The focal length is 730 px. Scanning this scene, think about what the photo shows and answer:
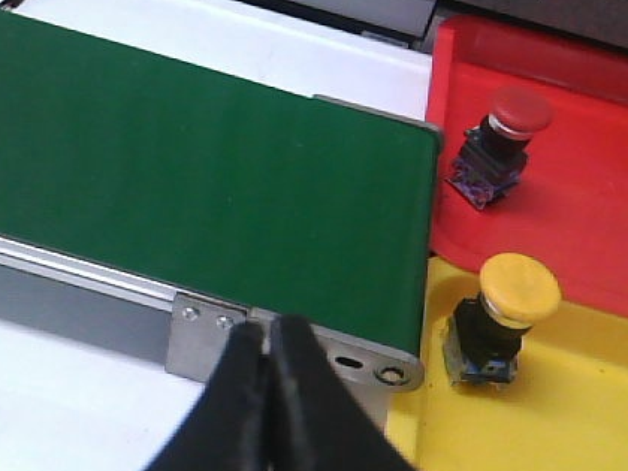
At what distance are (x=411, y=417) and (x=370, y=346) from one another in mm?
51

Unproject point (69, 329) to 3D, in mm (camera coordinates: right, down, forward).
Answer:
(-125, 48, 374)

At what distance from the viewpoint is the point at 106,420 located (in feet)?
1.150

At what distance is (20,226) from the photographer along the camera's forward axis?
323 millimetres

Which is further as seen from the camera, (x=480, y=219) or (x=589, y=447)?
(x=480, y=219)

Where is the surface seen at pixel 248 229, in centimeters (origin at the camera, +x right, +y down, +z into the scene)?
(-3.1, -0.3, 35.1)

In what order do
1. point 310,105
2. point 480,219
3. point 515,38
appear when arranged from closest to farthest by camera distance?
point 310,105
point 480,219
point 515,38

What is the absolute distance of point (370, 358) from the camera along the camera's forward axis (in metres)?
0.326

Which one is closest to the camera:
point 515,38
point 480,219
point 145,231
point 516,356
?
point 145,231

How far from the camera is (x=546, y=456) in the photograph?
1.269 ft

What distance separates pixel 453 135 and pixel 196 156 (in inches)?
8.78

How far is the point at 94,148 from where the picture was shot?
1.183 ft

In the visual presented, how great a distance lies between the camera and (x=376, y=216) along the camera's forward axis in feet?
1.229

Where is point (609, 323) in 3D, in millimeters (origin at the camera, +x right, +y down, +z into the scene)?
(158, 46, 415)

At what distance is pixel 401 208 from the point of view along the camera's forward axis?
0.381 metres

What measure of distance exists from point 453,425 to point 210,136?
193mm

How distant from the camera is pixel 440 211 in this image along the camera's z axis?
1.558 ft

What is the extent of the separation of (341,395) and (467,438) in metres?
0.313

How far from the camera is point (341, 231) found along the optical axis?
0.363 meters

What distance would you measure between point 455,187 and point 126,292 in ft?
0.811

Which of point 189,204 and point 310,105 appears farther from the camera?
point 310,105

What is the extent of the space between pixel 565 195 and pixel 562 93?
112 mm
